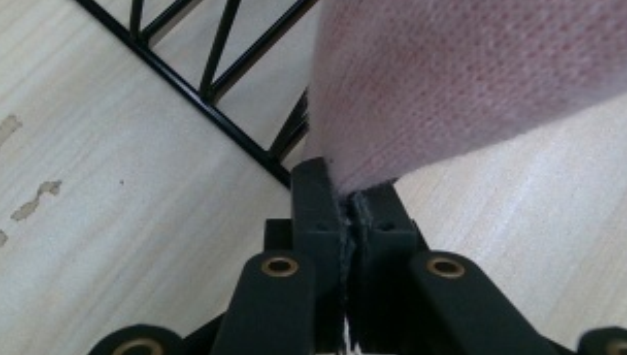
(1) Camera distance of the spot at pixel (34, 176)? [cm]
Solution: 14.3 centimeters.
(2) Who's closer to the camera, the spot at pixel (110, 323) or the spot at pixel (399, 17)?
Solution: The spot at pixel (399, 17).
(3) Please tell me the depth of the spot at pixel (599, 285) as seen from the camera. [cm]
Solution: 16.1 centimeters.
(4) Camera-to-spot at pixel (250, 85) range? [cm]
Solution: 15.9 centimeters.
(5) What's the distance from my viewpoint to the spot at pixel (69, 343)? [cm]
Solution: 13.6 centimeters.
